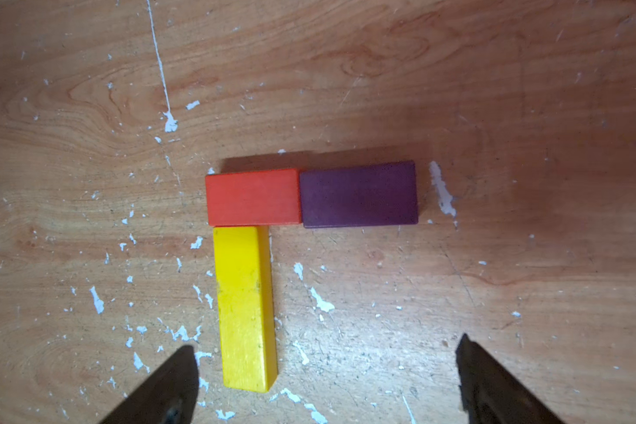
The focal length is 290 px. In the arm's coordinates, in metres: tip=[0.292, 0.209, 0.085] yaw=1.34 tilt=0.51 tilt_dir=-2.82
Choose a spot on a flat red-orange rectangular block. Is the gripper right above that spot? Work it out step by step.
Flat red-orange rectangular block: at (252, 196)
Spot straight below the gripper: (365, 286)
Gap right in the picture ≈ -0.063 m
Gap up in the picture ≈ 0.047 m
Picture right, in the arm's axes = (cos(yaw), sin(yaw)) = (cos(1.34), sin(1.34)) = (0.229, 0.973)
Picture up, in the arm's axes = (-sin(yaw), cos(yaw)) = (-0.973, 0.229)
Move = gap right · picture right + gap up · picture up = -0.063 · (0.229, 0.973) + 0.047 · (-0.973, 0.229) = (-0.060, -0.051) m
New position = tip + move = (0.292, 0.209) + (-0.060, -0.051) = (0.232, 0.158) m
Distance to move = √((-0.060)² + (-0.051)²) = 0.079 m
Lined up (within 0.02 m)? 0.079 ≥ 0.02, so no
